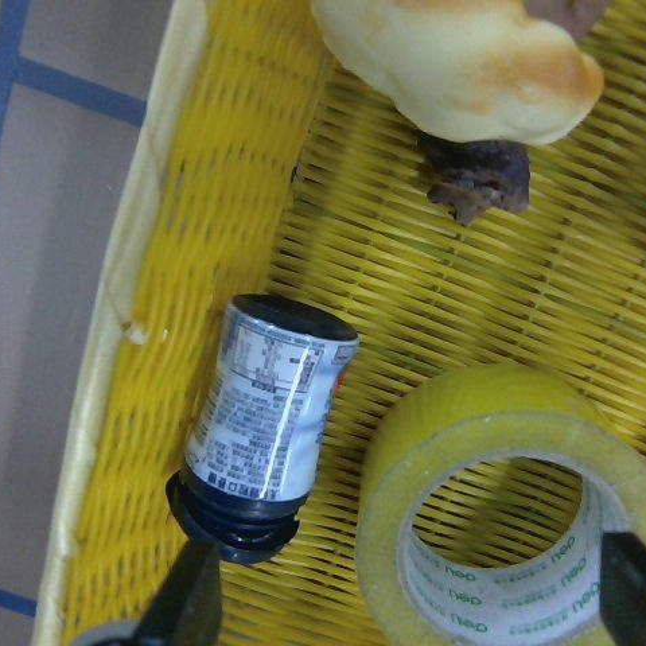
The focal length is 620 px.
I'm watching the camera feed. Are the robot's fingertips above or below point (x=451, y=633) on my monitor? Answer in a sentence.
The robot's fingertips appear above point (x=451, y=633) in the picture.
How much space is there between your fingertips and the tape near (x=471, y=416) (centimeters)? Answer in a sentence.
I estimate 6 centimeters.
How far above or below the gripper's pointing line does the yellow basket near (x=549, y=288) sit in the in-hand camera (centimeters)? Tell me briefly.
6 centimeters up in the wrist view.
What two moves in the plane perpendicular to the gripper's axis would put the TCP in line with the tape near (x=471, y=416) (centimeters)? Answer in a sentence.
Shift 3 centimeters right and 2 centimeters up.
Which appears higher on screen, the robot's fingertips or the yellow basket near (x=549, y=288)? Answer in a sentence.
The yellow basket near (x=549, y=288) is higher in the 2D image.
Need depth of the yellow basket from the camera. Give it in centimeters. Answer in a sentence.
I'd estimate 25 centimeters.
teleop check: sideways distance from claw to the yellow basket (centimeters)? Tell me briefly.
Just about 6 centimeters right.
